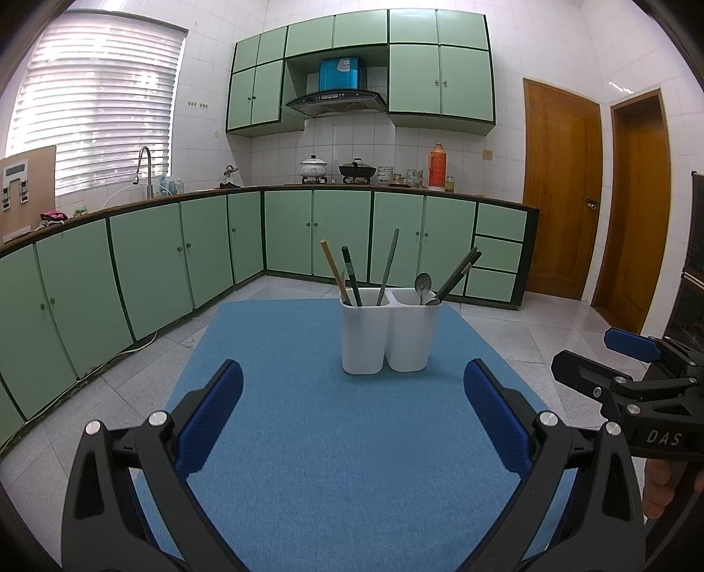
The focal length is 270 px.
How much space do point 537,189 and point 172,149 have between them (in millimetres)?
3062

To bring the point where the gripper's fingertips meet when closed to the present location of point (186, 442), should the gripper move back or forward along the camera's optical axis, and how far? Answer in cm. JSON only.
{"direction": "back", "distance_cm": 6.9}

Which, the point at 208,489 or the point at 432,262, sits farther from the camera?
the point at 432,262

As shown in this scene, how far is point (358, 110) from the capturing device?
81.15 inches

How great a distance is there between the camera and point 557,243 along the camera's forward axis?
196.1 centimetres

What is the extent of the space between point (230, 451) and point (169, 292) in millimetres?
1418

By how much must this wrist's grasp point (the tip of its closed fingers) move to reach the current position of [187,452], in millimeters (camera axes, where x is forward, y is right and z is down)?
(-70, -51, 16)

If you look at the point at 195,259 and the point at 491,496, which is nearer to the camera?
the point at 491,496

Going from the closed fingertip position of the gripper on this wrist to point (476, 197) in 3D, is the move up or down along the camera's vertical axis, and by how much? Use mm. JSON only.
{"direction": "up", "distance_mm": 647}

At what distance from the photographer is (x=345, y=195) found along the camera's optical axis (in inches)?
74.07

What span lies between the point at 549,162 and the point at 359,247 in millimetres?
1892

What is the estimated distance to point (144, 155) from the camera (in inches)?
50.35

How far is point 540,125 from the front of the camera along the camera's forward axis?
63.99 inches

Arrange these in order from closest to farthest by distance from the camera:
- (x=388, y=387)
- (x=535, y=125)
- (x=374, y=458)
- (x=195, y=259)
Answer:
(x=374, y=458) < (x=388, y=387) < (x=195, y=259) < (x=535, y=125)

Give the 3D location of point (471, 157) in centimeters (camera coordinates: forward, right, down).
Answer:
(196.6, 101.2, -112.8)

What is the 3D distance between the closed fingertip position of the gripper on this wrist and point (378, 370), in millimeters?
309

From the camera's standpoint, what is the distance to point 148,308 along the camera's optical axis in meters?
1.182

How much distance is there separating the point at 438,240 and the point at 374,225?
46.8 cm

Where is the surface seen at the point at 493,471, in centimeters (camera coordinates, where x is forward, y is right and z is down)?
(23.3, 16.5, 21.5)

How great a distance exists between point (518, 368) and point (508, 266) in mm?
807

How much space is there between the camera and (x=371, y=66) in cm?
185.7

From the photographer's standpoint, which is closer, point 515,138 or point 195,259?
point 195,259

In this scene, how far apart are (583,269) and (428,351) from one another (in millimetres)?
2620

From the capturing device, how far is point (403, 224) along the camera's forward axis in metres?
1.833

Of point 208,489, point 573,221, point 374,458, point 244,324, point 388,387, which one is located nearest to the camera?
point 208,489

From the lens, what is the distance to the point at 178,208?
1.273 m

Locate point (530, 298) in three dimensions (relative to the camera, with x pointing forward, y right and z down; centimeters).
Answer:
(203.4, 157.5, 8.1)
